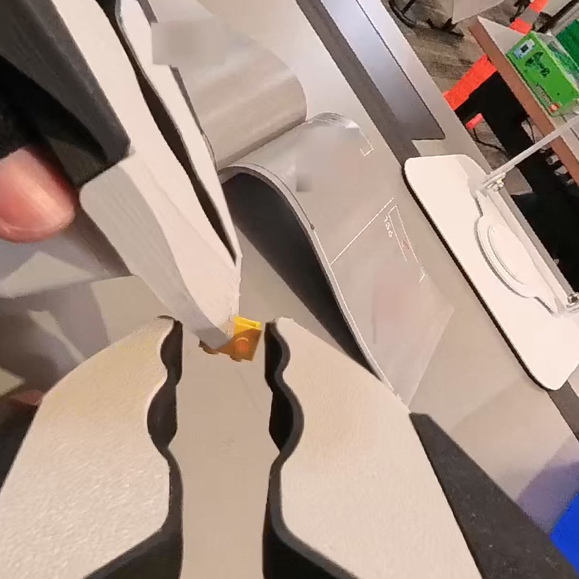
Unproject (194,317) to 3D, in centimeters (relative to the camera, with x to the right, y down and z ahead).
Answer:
(-2.4, 0.8, 12.2)

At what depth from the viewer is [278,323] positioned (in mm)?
125

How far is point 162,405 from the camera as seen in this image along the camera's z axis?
0.094m

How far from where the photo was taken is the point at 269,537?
0.070 m

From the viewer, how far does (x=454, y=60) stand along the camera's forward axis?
415.3 cm

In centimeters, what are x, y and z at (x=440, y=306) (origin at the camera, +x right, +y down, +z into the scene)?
(10.5, 1.7, 37.9)

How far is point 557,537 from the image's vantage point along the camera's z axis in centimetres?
30.9

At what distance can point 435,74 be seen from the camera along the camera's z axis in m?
3.688

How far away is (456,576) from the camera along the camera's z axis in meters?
0.065

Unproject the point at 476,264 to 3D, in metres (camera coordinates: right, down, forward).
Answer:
(0.151, -0.015, 0.446)

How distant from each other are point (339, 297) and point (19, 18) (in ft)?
0.697

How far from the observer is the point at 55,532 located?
63 mm

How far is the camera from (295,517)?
0.071 meters
